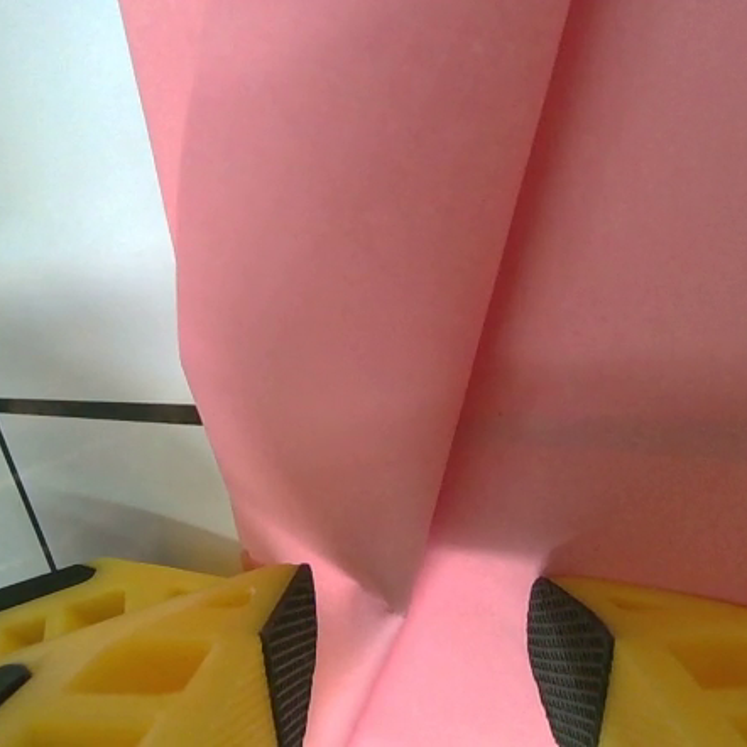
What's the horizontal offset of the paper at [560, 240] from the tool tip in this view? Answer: 0.4 in to the right, roughly.
